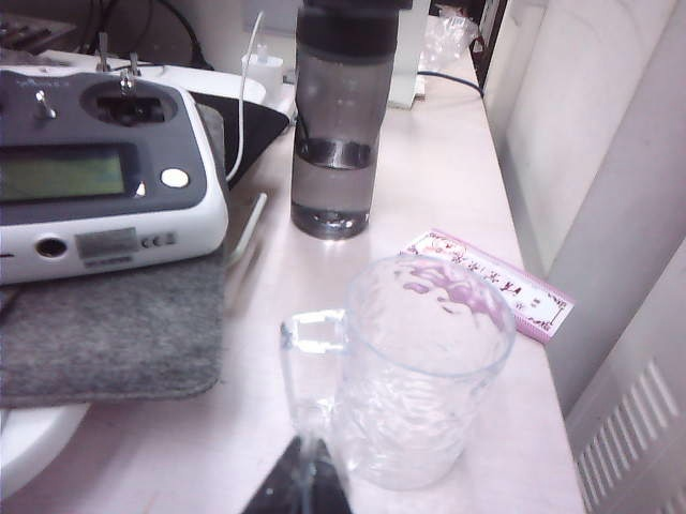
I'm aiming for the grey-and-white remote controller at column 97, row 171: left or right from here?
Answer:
That's left.
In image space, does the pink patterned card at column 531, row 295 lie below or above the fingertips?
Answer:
The pink patterned card at column 531, row 295 appears above the fingertips in the image.
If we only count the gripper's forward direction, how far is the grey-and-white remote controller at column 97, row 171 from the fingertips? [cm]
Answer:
Roughly 17.5 centimetres.
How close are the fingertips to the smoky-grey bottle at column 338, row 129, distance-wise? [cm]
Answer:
29.3 centimetres in a straight line.
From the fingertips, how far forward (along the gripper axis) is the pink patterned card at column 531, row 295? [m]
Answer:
0.252 metres from the fingertips.
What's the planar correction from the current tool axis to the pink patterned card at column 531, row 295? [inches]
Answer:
You'd move 5.7 inches to the right and 5.0 inches down.
